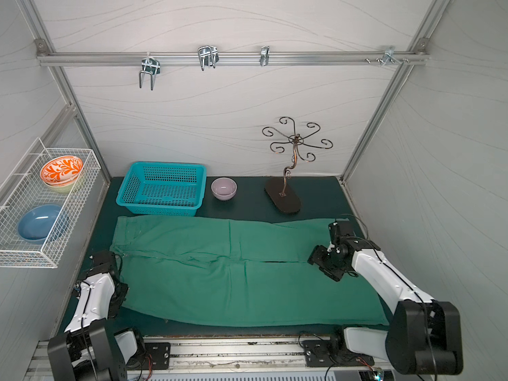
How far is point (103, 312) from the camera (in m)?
0.49
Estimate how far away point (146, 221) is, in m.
1.06
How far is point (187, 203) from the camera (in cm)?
113.2
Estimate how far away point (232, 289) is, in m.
0.88
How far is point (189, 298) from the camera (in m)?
0.86
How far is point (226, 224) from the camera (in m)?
1.05
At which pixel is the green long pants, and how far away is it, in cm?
(189, 271), 91.7 cm
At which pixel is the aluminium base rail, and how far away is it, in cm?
(178, 356), 76.0 cm
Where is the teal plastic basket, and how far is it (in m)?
(147, 188), 1.191 m
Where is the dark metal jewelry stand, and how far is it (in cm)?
(277, 188), 115.2 cm
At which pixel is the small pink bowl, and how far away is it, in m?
(222, 188), 1.145 m
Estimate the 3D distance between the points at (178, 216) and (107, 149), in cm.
44.8
